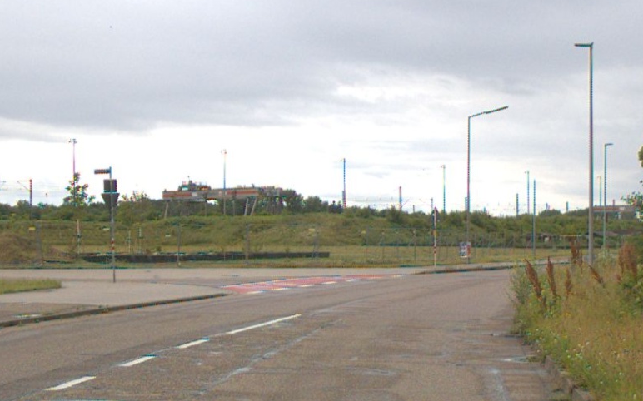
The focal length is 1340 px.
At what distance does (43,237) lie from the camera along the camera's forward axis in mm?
71156

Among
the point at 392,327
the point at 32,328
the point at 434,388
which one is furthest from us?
the point at 392,327

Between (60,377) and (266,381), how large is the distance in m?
2.12

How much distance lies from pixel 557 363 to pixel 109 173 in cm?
3299

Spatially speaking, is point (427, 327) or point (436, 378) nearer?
point (436, 378)

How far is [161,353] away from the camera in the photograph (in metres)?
17.0

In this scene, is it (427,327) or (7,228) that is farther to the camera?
(7,228)

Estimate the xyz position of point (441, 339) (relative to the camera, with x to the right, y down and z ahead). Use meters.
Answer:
(1.84, 2.02, 20.49)

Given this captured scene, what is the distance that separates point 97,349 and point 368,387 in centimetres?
510

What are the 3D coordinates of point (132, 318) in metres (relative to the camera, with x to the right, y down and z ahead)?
(-3.36, 2.00, 23.94)

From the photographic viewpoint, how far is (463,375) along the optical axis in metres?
15.2

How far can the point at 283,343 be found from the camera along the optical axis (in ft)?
62.5

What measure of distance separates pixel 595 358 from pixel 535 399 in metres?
1.02

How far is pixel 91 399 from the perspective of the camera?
1205 cm

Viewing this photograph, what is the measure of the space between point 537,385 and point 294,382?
2.59 m

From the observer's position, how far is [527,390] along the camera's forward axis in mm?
13793

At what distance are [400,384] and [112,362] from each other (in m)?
3.81

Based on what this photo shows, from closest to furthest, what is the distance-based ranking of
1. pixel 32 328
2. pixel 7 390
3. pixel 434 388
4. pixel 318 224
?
pixel 7 390 < pixel 434 388 < pixel 32 328 < pixel 318 224

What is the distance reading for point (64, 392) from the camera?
12.5 m

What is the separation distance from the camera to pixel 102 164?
47.0m

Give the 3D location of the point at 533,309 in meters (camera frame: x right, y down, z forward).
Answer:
(3.78, 1.86, 23.93)

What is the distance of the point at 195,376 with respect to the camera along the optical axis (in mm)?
14363
